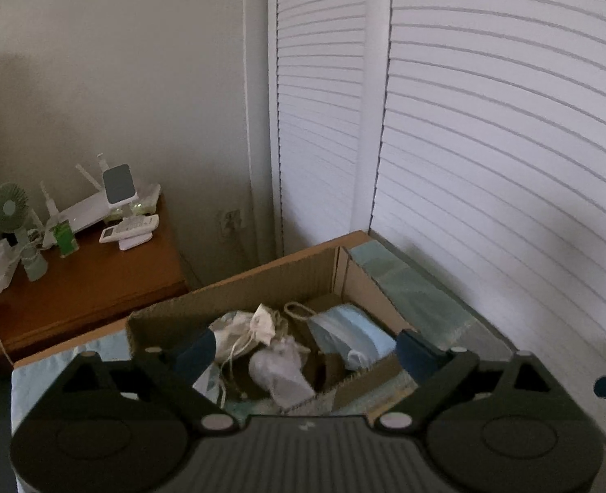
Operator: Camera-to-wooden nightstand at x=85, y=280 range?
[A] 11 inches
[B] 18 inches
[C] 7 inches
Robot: B
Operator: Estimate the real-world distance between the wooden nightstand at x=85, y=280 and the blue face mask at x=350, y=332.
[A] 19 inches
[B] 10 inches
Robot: A
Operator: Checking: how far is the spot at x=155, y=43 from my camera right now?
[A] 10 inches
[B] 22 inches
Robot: B
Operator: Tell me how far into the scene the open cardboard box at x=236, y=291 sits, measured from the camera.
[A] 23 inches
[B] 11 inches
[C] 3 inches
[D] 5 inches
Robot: B
